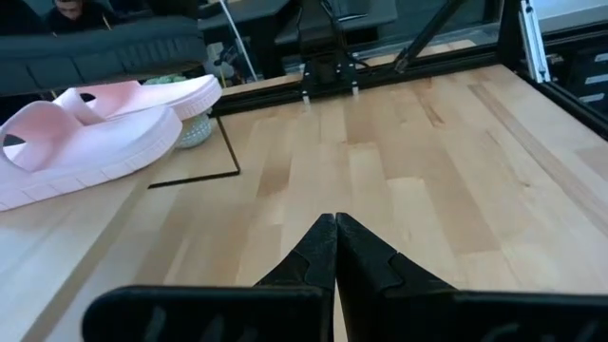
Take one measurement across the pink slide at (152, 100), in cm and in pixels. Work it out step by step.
Physical span: about 16.8 cm
Endpoints: (64, 107), (220, 95)
Span in the image = sqrt((220 - 64)^2 + (107 - 95)^2) = 156 px
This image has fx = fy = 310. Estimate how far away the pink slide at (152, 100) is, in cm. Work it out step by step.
Depth = focal length * physical span / span in the image = 310 * 16.8 / 156 = 33.4 cm
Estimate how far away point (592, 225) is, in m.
0.301
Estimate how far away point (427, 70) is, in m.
0.627
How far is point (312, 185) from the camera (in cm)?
44.5
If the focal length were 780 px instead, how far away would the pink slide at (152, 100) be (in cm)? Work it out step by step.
Depth = focal length * physical span / span in the image = 780 * 16.8 / 156 = 84.0 cm
